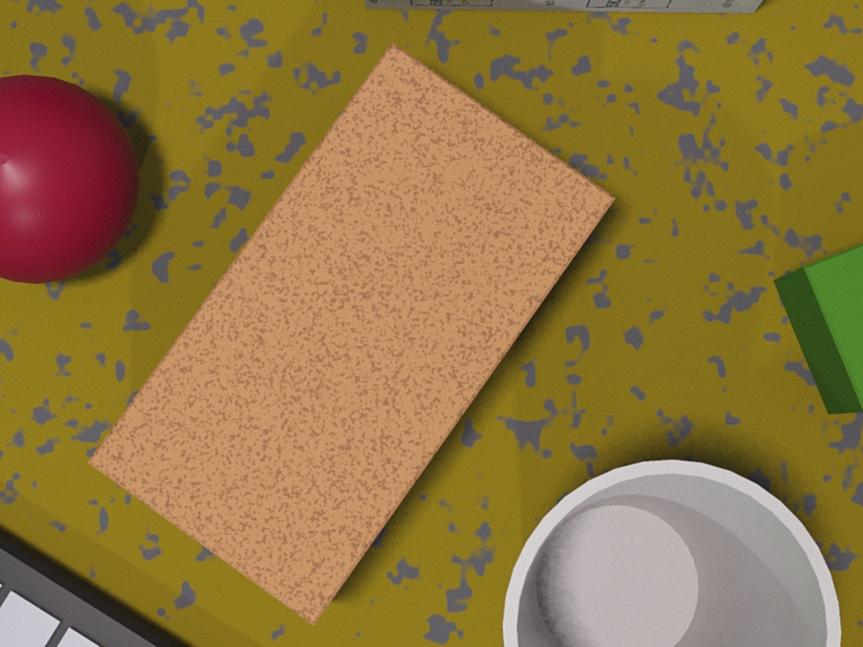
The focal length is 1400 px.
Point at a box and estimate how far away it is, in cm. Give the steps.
Pixel: (351, 333)
Edge pixels: (200, 543), (501, 118)
Size in the image = sqrt((501 - 200)**2 + (543 - 118)**2) = 521 px
Physical size ~ 13.2 cm
Depth = focal length * physical size / size in the image = 1400 * 13.2 / 521 = 35.5 cm
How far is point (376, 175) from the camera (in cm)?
36.0
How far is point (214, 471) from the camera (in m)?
0.353
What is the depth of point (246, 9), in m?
0.417
